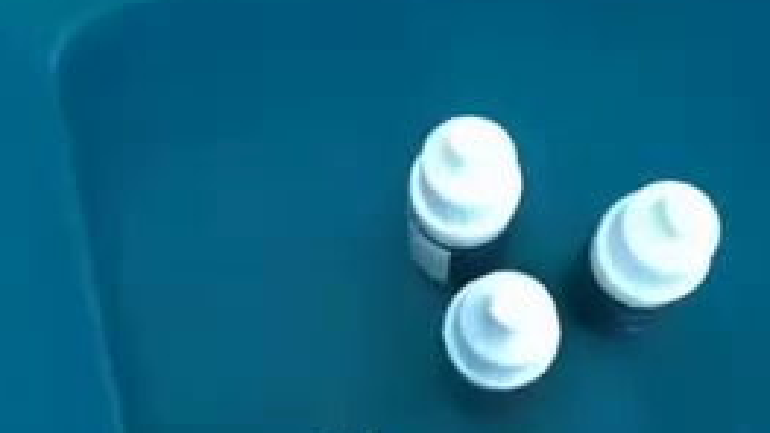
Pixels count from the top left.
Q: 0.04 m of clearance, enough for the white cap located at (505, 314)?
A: yes
